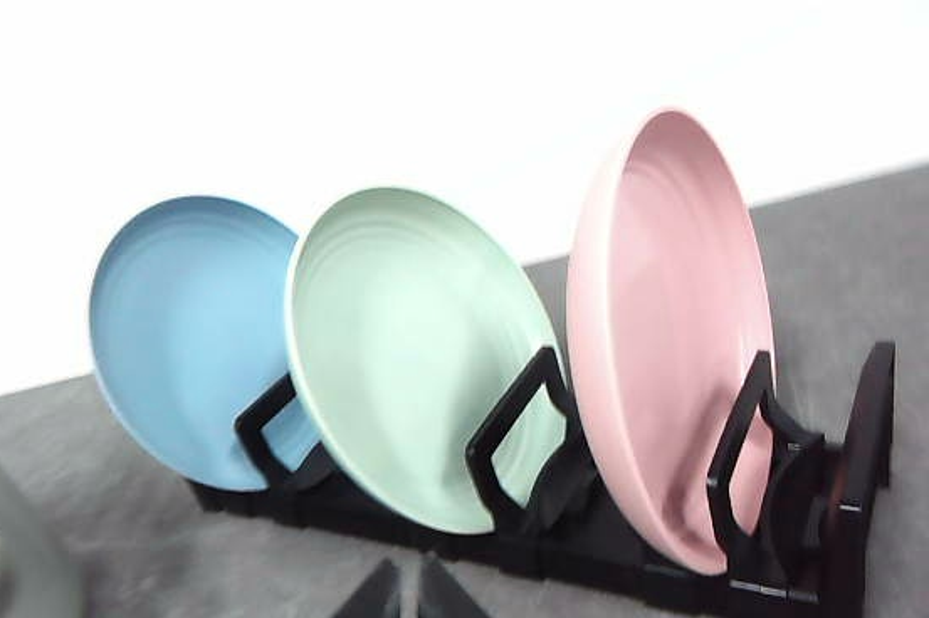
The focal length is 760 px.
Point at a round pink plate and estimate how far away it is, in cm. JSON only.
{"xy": [669, 319], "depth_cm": 38.0}
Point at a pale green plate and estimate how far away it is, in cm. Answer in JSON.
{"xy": [415, 319], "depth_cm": 44.3}
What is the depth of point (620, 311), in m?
0.34
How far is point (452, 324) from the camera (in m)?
0.46
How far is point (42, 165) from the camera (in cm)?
72.4
